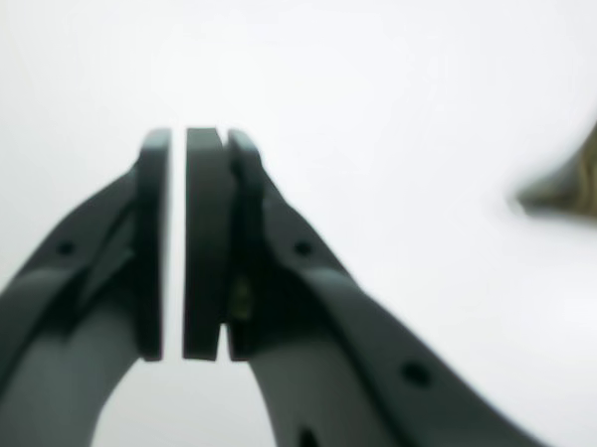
The additional distance from the camera to the surface at <138, 34>, beyond the surface at <322, 336>, is 216mm.
The surface at <328, 294> sits 78mm from the camera.
The range from the camera to the surface at <536, 197> is 339mm.
From the viewpoint of this photo, the surface at <484, 168> is 332mm away.
Looking at the surface at <247, 118> and the surface at <18, 344>, what sits nearer the lens is the surface at <18, 344>.
The distance separating the surface at <536, 197> and the surface at <138, 34> is roughly 245mm.
